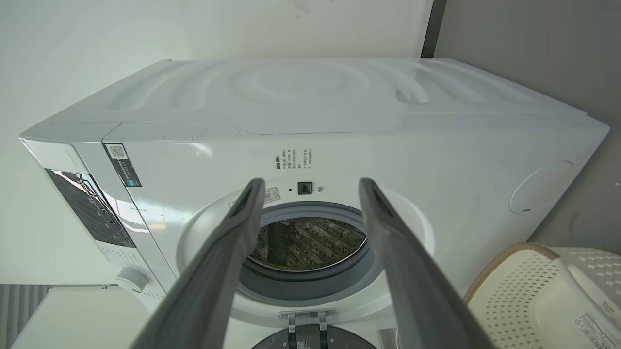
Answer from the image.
Prompt: How far is point <556, 225> from point <222, 49> in cm?
Response: around 99.4 centimeters

Prompt: In terms of distance from the camera, does point <205, 180> exceed point <567, 35>?
Response: no

Prompt: Check whether the distance from the camera to point <543, 198> exceeds 60 centimeters.
Response: no

Prompt: Checking: how far is point <546, 249> from my camera right now in cm?
Response: around 32.4 centimeters

